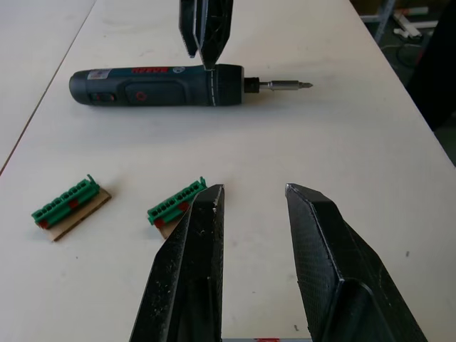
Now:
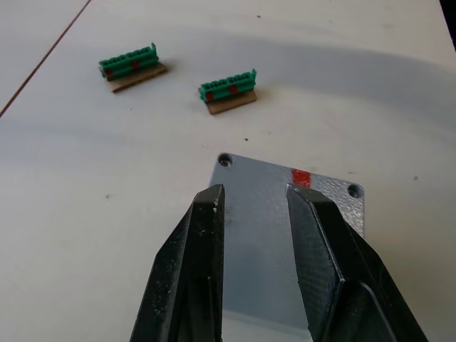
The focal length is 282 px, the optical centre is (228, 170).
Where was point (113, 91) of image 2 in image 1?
[54, 240]
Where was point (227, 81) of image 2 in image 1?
[175, 199]
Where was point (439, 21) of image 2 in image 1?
[376, 63]
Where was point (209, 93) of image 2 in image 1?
[158, 219]
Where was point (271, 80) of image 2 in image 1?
[224, 177]
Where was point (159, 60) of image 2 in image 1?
[101, 187]
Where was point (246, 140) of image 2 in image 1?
hidden
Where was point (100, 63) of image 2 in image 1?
[33, 215]
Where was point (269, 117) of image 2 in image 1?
[231, 224]
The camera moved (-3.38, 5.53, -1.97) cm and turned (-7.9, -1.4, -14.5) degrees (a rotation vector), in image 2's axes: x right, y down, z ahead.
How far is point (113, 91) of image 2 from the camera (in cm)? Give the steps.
Match in image 1: (54, 240)
Lens distortion: small
Without the rotation = (54, 240) rotated by (7.9, 1.4, 14.5) degrees = (59, 156)
Parallax in y = 156 - 91 = 65 px
Pixels from centre = 156 - 170 = -14 px
Depth = (focal length * move down - pixels from centre * move ahead) / parallax = (282 * 5.53 - (-14) * (-1.97)) / 65 = (1559.46 - 27.58) / 65 = 1531.88 / 65 = 23.6 cm
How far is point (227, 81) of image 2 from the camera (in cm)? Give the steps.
Match in image 1: (175, 199)
Lens distortion: small
Without the rotation = (175, 199) rotated by (7.9, 1.4, 14.5) degrees = (181, 147)
Parallax in y = 147 - 81 = 66 px
Pixels from centre = 147 - 170 = -23 px
Depth = (focal length * move down - pixels from centre * move ahead) / parallax = (282 * 5.53 - (-23) * (-1.97)) / 66 = (1559.46 - 45.31) / 66 = 1514.15 / 66 = 22.9 cm
